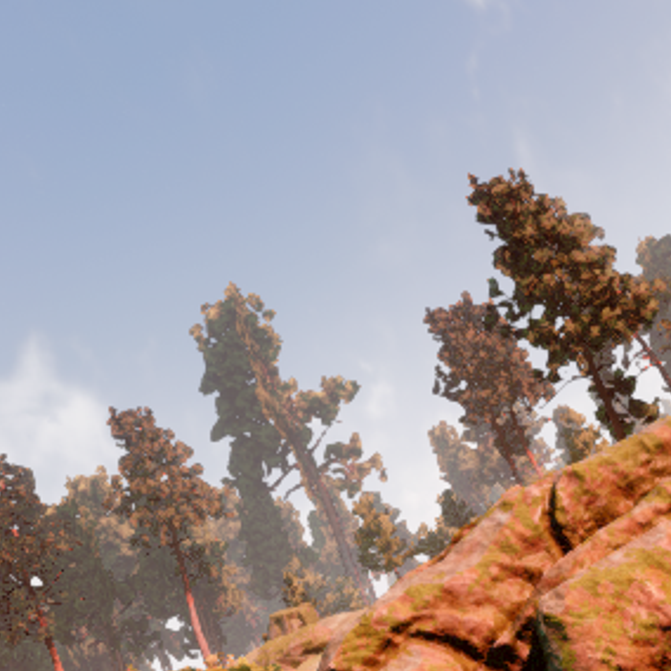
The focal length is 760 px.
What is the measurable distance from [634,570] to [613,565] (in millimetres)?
192

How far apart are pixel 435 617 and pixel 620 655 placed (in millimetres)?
2143

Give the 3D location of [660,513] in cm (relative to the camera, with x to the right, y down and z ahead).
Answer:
(315, 172, 670)

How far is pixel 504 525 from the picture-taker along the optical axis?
7.68m

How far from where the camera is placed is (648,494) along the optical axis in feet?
22.9

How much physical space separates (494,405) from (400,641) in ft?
206

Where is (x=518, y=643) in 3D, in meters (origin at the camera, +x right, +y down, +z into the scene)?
(1.72, 2.88, 6.61)

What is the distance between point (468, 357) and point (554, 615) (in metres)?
66.1

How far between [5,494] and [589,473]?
84.8m

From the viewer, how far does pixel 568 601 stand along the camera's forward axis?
592 cm

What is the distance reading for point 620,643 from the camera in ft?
17.9

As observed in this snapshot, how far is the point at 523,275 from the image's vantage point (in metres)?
38.0

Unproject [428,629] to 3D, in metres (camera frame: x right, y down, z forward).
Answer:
(0.94, 2.87, 7.09)

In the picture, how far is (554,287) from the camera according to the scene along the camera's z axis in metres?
36.4

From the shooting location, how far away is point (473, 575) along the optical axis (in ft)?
24.0

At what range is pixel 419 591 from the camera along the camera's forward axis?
7.34 m

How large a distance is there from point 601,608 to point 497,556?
1748mm

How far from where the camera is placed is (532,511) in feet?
25.3
